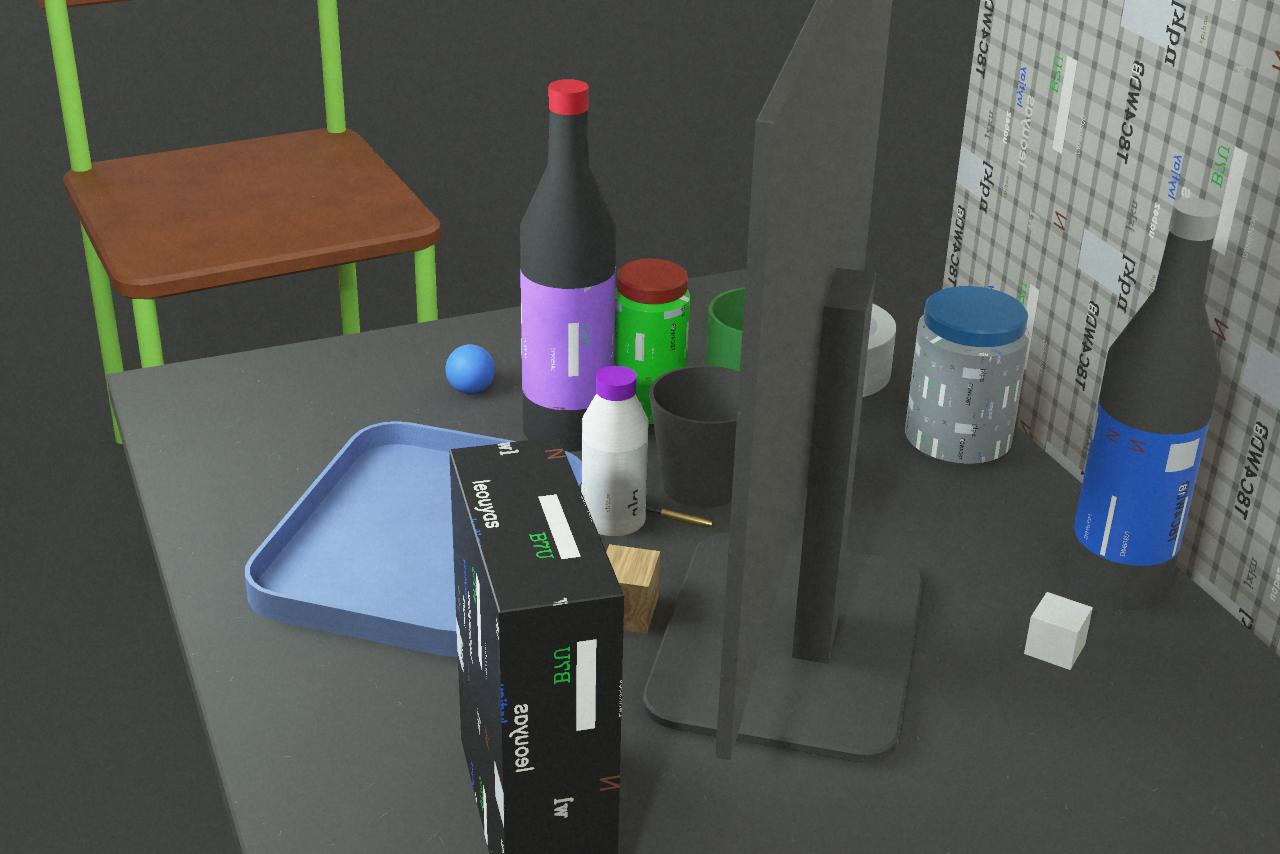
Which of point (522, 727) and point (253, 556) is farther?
point (253, 556)

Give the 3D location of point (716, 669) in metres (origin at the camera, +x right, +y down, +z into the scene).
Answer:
(0.052, 0.164, 1.134)

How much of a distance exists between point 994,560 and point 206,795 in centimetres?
111.0

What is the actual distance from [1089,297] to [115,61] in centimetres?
319.0

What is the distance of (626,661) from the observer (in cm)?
115.5

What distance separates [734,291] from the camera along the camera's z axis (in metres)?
1.426

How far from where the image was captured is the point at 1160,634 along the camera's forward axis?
1195 mm

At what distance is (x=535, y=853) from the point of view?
931 millimetres

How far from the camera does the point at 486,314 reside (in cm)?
158.9

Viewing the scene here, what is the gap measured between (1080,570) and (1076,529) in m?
0.030

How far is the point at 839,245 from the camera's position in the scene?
3.512ft

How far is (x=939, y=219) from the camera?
11.323 ft

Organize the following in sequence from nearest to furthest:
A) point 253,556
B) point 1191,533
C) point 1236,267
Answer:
point 253,556, point 1236,267, point 1191,533

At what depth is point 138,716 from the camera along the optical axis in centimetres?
209.8

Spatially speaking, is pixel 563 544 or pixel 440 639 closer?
pixel 563 544

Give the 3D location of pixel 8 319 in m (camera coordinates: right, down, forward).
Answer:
(-1.124, -0.191, 2.983)

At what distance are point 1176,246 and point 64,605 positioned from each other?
66.23 inches
